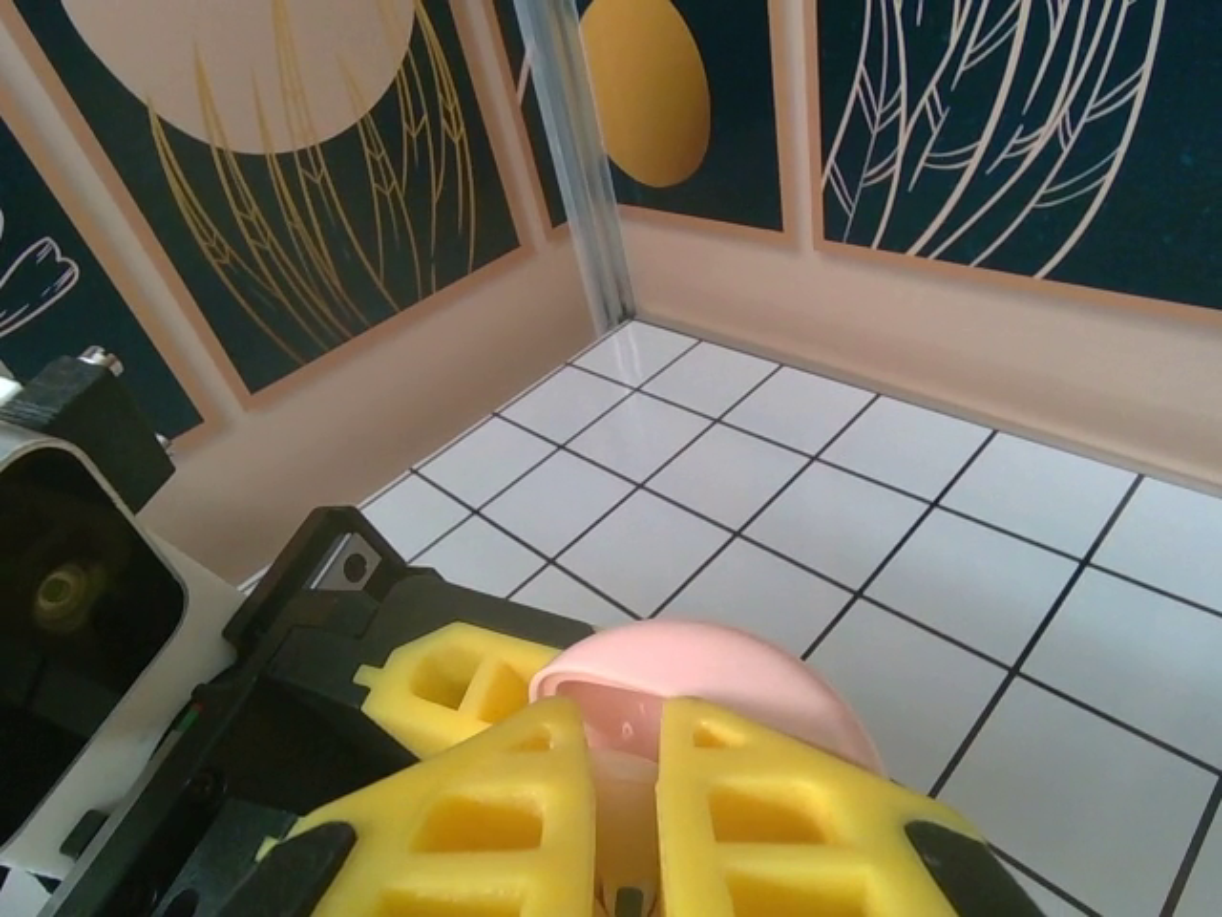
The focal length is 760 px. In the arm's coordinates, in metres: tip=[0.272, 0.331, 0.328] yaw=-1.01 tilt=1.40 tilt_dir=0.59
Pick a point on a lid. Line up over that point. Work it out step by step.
Lid: pixel (736, 669)
Where the gripper would land: below the picture
Error right in the picture ~ 0.015 m
Error up in the picture ~ 0.006 m
Picture right, in the arm's axes = (cos(yaw), sin(yaw)) = (cos(-1.01), sin(-1.01)) = (0.532, -0.847)
Picture up, in the arm's axes = (-sin(yaw), cos(yaw)) = (0.847, 0.532)
Move = error right * picture right + error up * picture up = 0.015 * (0.532, -0.847) + 0.006 * (0.847, 0.532) = (0.013, -0.010) m
Goal = tip + move = (0.272, 0.331) + (0.013, -0.010) = (0.285, 0.321) m
Distance to move = sqrt(0.013**2 + (-0.010)**2) = 0.016 m
Already lined up (within 0.02 m)? 0.016 < 0.02, so yes
